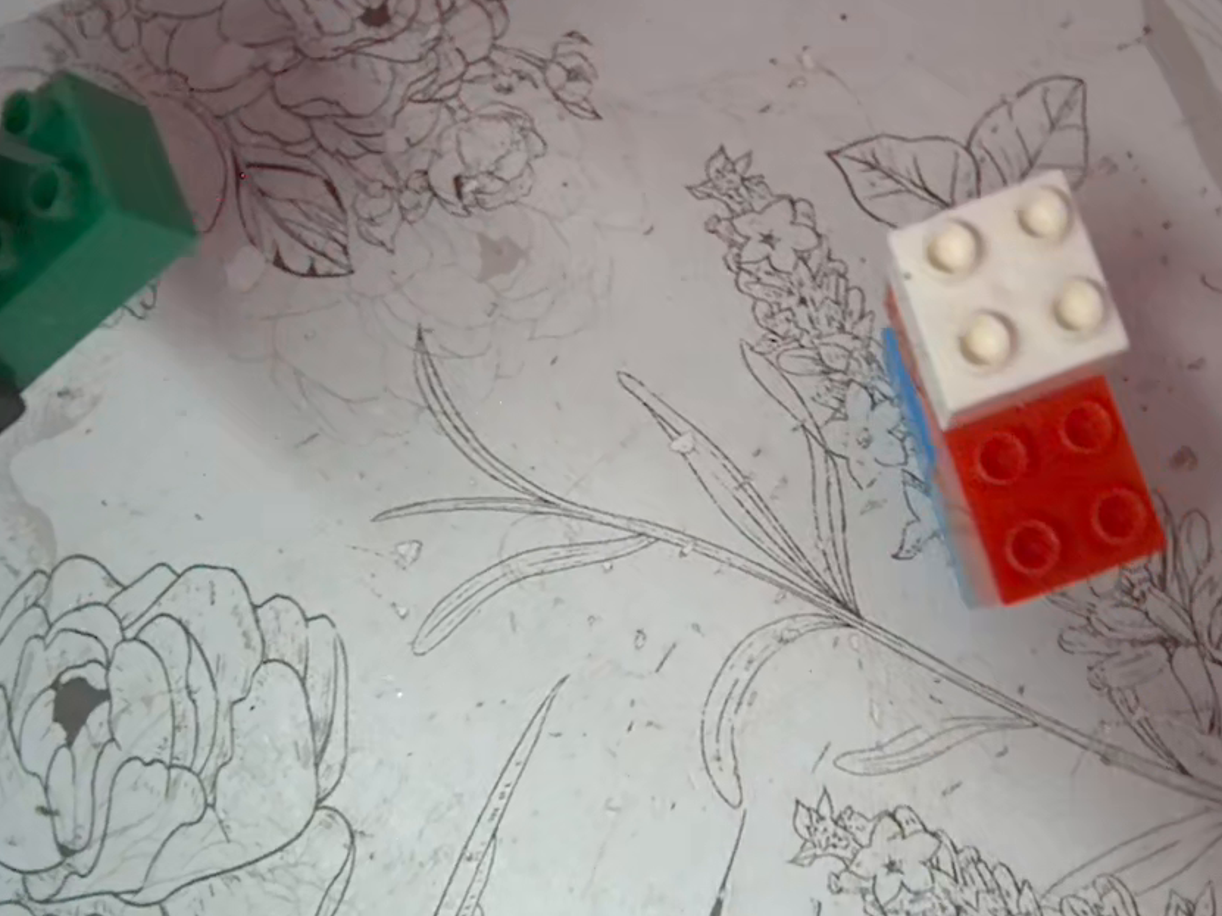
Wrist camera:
How wide does the white square brick at (1010, 324) measure, in cm? Number only. 3.4
Camera distance of the green brick at (50, 227), in cm? Number only. 18.5
What is the depth value of the white square brick at (1010, 324), in cm? Number only. 16.7
How far is the white square brick at (1010, 324) from the green brick at (50, 227), in cm? Number only. 17.7
